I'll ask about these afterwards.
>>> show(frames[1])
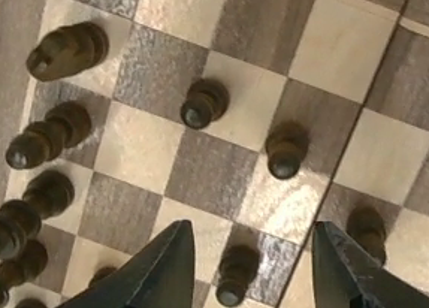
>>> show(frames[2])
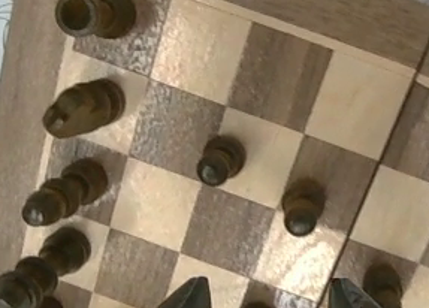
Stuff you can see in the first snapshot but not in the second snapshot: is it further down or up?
down
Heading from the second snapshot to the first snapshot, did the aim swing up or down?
down
